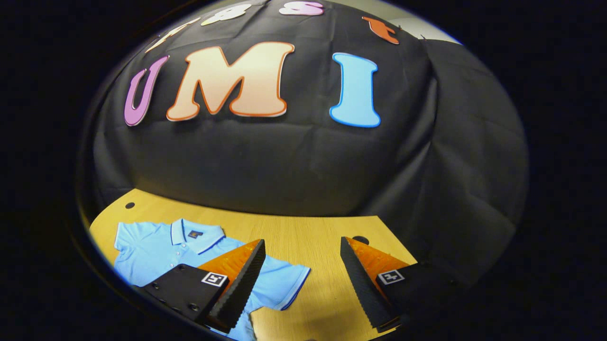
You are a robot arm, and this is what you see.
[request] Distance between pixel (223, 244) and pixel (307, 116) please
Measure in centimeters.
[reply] The distance is about 43.3 centimeters.
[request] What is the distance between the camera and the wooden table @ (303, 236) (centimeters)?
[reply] It's about 38.6 centimeters away.
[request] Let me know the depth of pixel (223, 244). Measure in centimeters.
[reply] Roughly 29.8 centimeters.
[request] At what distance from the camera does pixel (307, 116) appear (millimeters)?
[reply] Somewhere near 378 millimeters.
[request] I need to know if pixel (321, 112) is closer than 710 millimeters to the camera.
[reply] Yep.
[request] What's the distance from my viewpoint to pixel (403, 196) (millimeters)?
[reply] It's 552 millimeters away.
